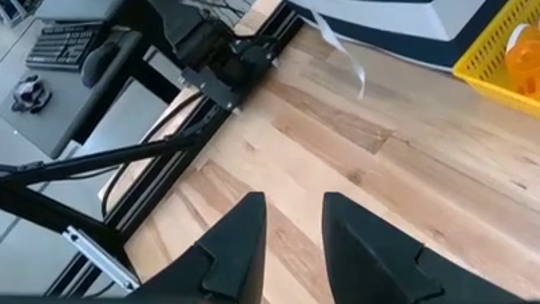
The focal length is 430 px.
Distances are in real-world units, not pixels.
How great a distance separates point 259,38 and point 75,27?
667 mm

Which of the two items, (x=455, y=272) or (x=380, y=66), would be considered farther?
(x=380, y=66)

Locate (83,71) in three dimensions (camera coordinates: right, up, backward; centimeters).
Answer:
(-44.2, 19.0, -100.4)

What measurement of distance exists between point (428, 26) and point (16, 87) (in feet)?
3.873

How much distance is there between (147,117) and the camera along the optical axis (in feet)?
7.651

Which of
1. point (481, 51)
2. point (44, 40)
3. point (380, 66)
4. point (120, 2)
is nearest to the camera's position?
point (481, 51)

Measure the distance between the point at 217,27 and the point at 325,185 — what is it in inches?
11.74

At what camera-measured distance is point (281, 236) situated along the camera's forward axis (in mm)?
574

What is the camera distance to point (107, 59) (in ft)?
3.270

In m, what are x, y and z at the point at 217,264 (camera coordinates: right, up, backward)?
(-0.008, -0.017, -0.068)

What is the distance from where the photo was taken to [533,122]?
1.519ft

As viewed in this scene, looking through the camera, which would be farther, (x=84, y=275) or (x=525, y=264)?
(x=84, y=275)

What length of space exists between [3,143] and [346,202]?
370.7 cm

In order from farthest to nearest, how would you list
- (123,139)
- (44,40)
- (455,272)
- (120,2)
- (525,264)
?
(123,139), (44,40), (120,2), (525,264), (455,272)

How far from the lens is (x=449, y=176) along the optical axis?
487 millimetres

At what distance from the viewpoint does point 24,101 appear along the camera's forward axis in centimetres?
113.5

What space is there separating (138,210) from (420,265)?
0.732 metres

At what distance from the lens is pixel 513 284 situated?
0.404m

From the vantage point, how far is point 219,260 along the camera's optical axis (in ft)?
0.226

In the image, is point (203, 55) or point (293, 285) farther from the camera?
point (203, 55)

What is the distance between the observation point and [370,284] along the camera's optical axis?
0.075 m

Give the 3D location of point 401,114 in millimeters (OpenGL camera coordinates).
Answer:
(167, 48, -560)

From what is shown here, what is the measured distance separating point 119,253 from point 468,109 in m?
0.580
